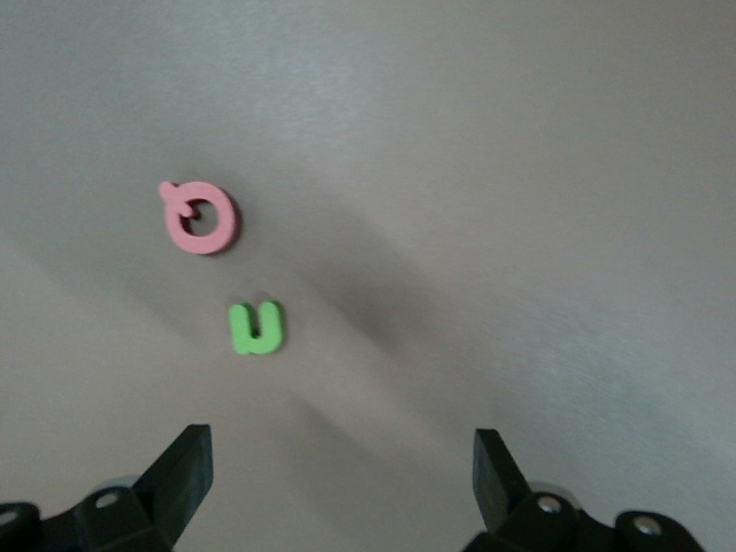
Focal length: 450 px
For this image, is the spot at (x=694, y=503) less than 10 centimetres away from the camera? No.
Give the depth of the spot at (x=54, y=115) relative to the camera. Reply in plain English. Relative to the camera, the spot at (x=54, y=115) sits at a depth of 20.8 centimetres.
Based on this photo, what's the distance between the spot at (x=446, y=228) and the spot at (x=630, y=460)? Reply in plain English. A straight line from the spot at (x=446, y=228) to the spot at (x=630, y=460) would be 14.6 centimetres long.
